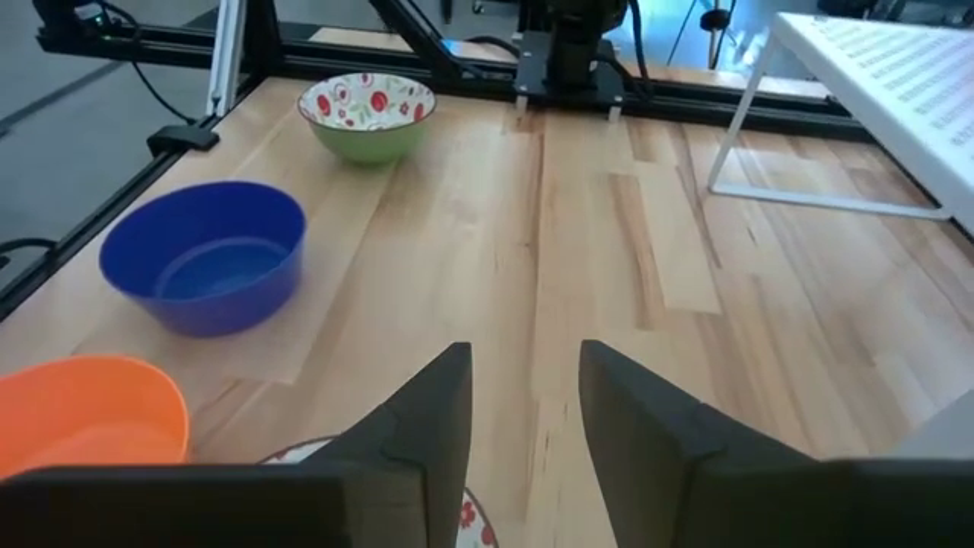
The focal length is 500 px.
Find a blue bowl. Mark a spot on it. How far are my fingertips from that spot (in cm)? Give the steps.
Where the fingertips would meet: at (533, 363), depth ≈ 10.9 cm
Blue bowl: at (201, 253), depth ≈ 35.9 cm
Ahead = object depth − fingertip depth = 35.9 − 10.9 = 25.0 cm
Right of the fingertips ≈ -21.7 cm
Down from the fingertips ≈ -3.7 cm
Total distance = √(ahead² + right² + down²) = √(25.0² + (-21.7)² + (-3.7)²) = 33.3 cm
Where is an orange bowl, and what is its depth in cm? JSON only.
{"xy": [93, 408], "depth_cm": 25.1}
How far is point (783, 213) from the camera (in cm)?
45.2
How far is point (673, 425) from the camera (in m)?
0.069
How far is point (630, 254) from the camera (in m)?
0.394
